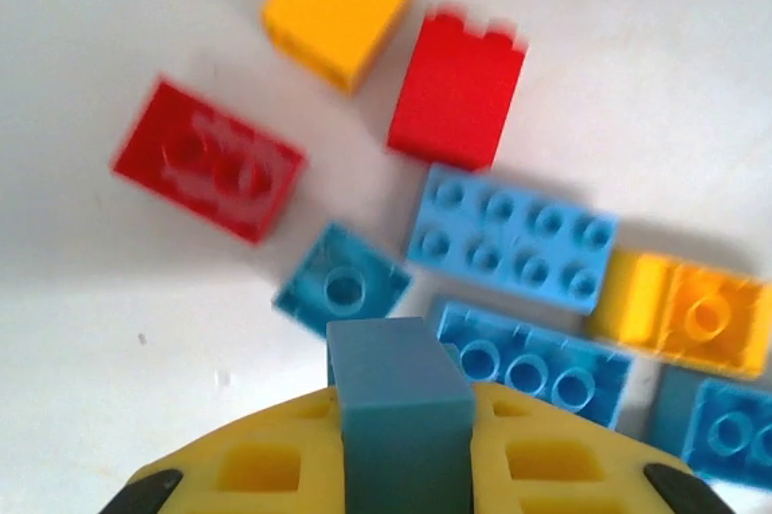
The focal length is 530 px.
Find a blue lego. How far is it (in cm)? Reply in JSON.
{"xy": [747, 436], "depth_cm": 17.2}
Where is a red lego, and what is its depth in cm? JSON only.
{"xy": [189, 152], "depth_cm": 15.7}
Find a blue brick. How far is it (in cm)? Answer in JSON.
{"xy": [502, 236], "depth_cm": 16.6}
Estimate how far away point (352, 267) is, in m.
0.16
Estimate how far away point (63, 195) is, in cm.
17.3
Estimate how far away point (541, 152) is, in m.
0.19
